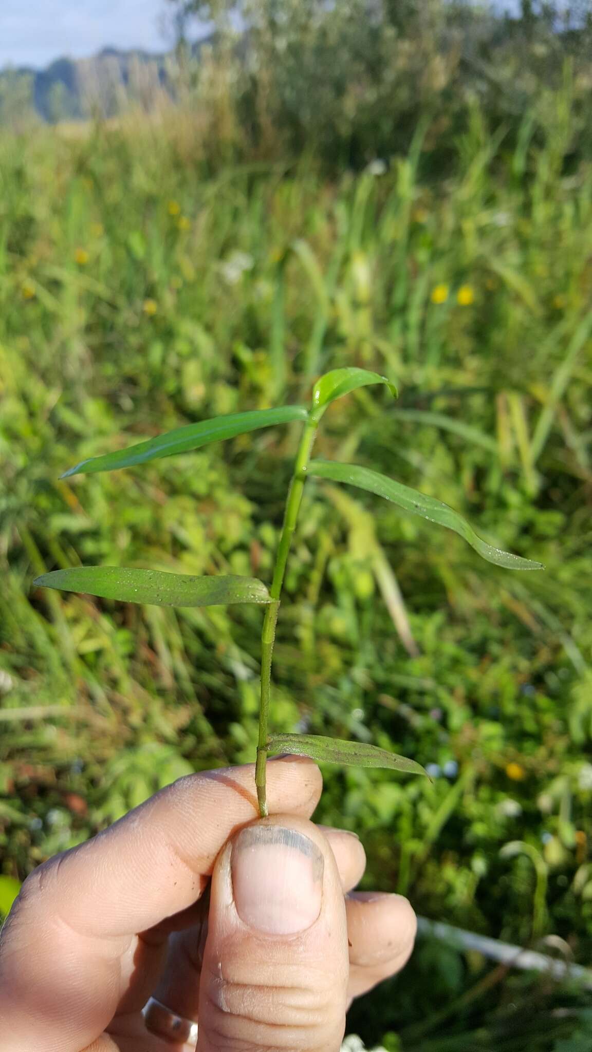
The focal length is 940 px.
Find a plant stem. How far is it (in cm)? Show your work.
Position in the image: (277, 595)
Edge pixels: (261, 815), (312, 414)
Span in the image = √((312 - 261)² + (815 - 414)²) = 404 px
True span ≈ 6.5 cm
Depth = focal length · true span / span in the image = 940 · 6.5 / 404 = 15.1 cm
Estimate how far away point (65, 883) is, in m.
0.197
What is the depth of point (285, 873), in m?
0.185
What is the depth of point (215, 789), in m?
0.199
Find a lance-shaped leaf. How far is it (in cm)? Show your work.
Position in the image: (191, 439)
Edge pixels: (62, 474), (302, 407)
Span in the image = √((302 - 62)² + (474 - 407)²) = 249 px
True span ≈ 4.1 cm
Depth = focal length · true span / span in the image = 940 · 4.1 / 249 = 15.5 cm
